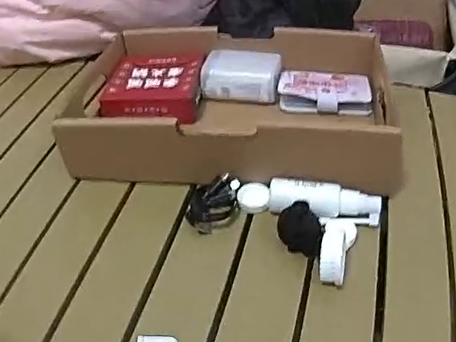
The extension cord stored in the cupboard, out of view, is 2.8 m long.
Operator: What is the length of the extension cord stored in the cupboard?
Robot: The extension cord stored in the cupboard is 2.8 m long.
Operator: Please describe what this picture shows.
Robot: An open cardboard container holding three items rests on a slatted surface, with a bundled cable, a white bottle and other small objects in front of it.
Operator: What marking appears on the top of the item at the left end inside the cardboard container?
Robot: White printed characters
Operator: how far away is the white packet seen at [242, 75] from the camera in this shot
Round it.
Robot: The white packet seen at [242, 75] appears at a camera distance of 50 cm.
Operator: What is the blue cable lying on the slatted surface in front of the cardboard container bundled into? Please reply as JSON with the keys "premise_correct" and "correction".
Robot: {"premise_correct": false, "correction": "The bundled cable is black, not blue."}
Operator: Measure the width of the white packet seen at [242, 75] from the image. Round it.
Robot: The real width of the white packet seen at [242, 75] is roughly 8 cm.
Operator: Is the white bottle seen at [316, 194] nearer to the camera than the red box seen at [152, 84], or the other way round?
Robot: Measured from the camera, the closer of the red box seen at [152, 84] and the white bottle seen at [316, 194] is the white bottle.
Operator: nearer the camera? the shallow cardboard tray seen at [224, 152] or the pink-patterned case seen at [327, 91]
Robot: The shallow cardboard tray seen at [224, 152] and the pink-patterned case seen at [327, 91] differ in depth, and the closer of them is the shallow cardboard tray.
